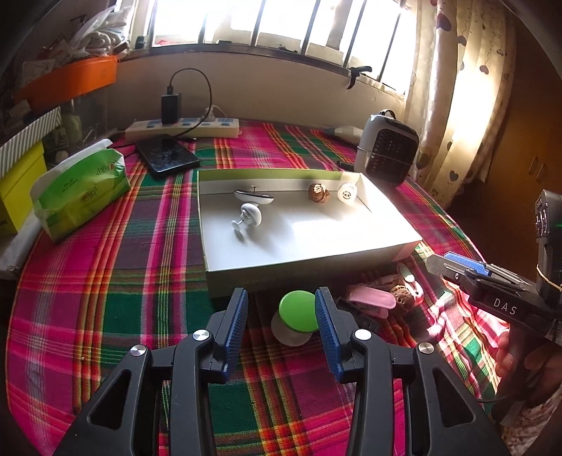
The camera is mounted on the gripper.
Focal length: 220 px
Guess how far the walnut located at (x=319, y=192) is from the lens. Report lengths in cm. Digits only. -> 27.0
How much is the distance from the white open box located at (x=309, y=270) to the white round cap located at (x=348, y=192) (cm)? Digits only. -> 16.4
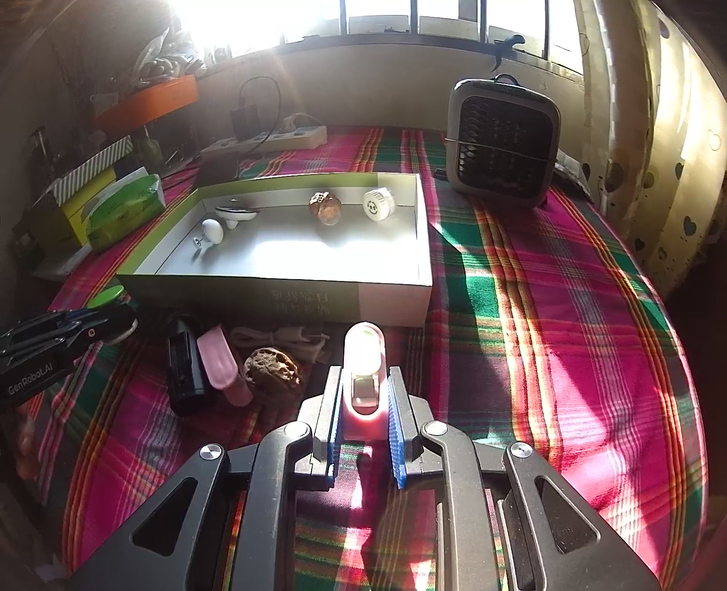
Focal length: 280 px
Guess how far the surface at (x=348, y=226) is from the lens. Report lengths in cm. Digits only. -> 23.7
How much is the distance from the small pink oblong gadget located at (x=364, y=364) to the walnut located at (x=271, y=371) (cm)? Digits only. -> 4.4
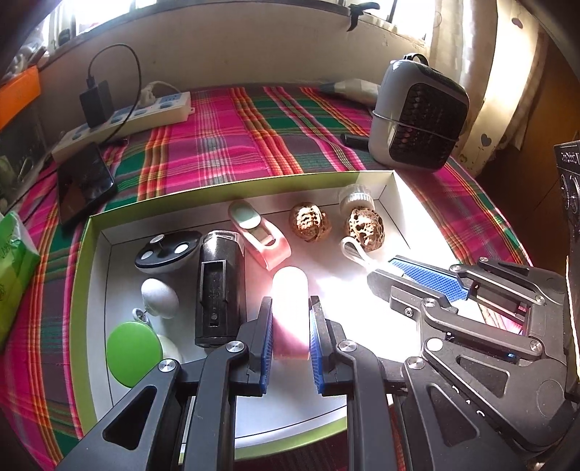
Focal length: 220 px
Guess how far the pink tape dispenser located at (x=259, y=236) is from the lens. Report lengths in cm. Digits only. -> 13.2
How much is the distance from the green disc located at (x=134, y=353) to the power strip located at (x=158, y=114) (cm)? Digits only. -> 29.4
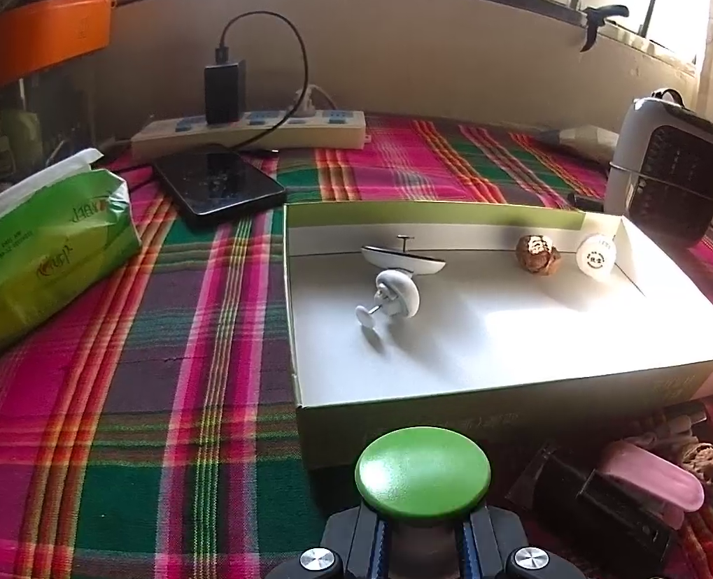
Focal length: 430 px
Guess how far the power strip located at (x=254, y=129) is from the lens. Report lengths in cm. Digits only. -> 41.4
How much is the distance from the white mushroom located at (x=394, y=303) to the phone located at (x=219, y=184) (cm)? Digits only. -> 19.8
